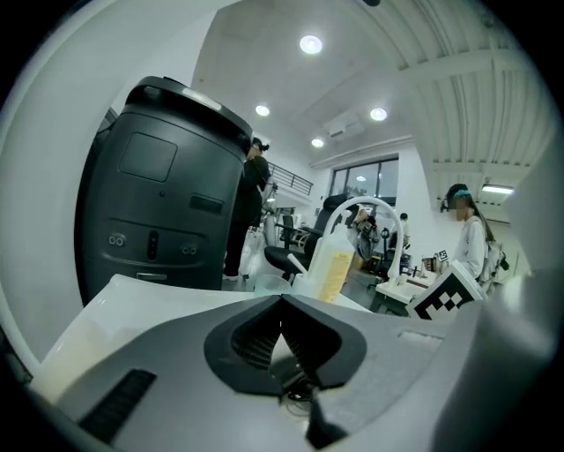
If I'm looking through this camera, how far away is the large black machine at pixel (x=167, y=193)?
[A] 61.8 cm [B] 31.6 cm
B
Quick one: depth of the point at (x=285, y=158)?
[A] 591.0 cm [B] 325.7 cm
A
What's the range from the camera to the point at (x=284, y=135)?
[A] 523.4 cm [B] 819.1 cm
A
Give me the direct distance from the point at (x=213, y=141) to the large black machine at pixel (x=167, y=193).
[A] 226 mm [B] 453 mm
A
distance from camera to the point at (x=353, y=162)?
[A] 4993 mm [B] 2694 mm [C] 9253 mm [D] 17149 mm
A
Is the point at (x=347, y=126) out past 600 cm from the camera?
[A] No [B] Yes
A
